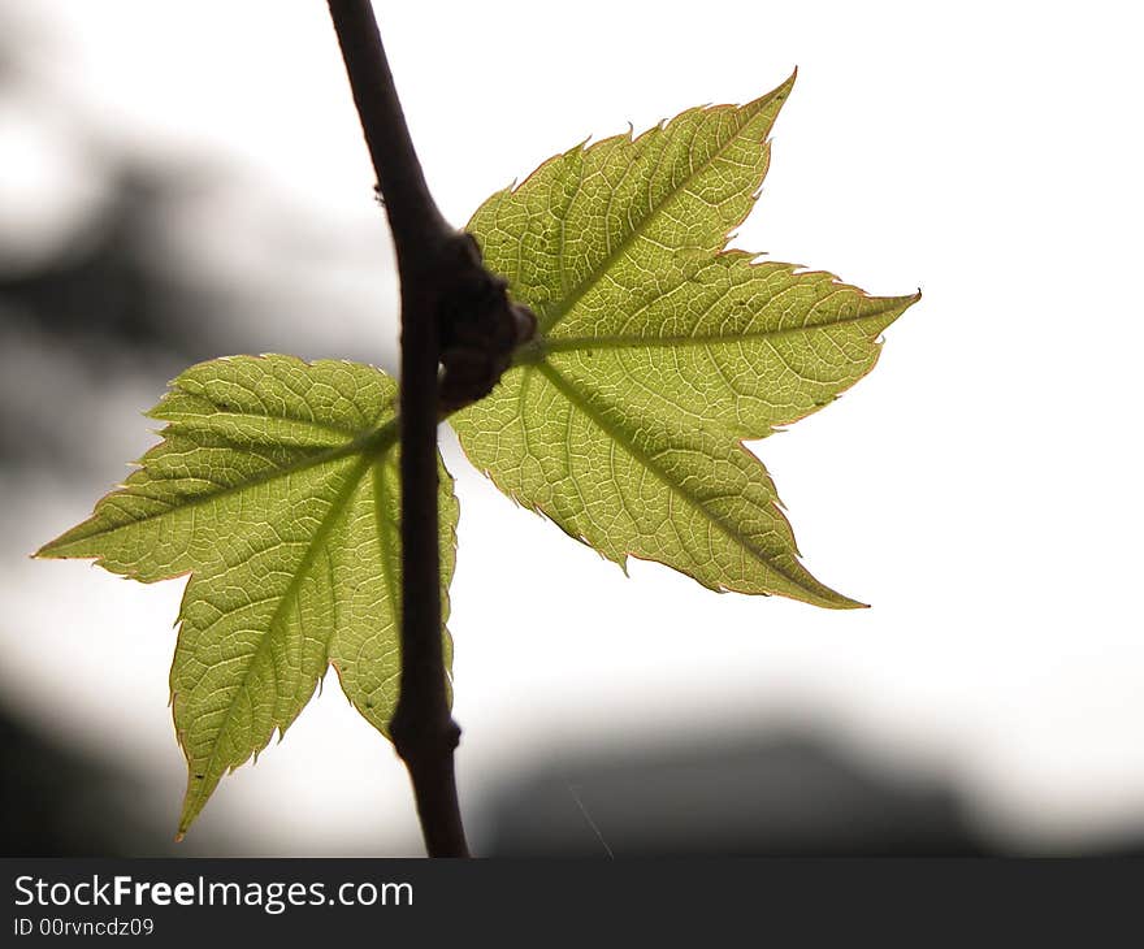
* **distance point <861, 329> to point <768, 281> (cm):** 1
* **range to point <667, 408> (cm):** 20
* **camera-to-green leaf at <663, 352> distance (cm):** 20
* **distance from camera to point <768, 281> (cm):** 20
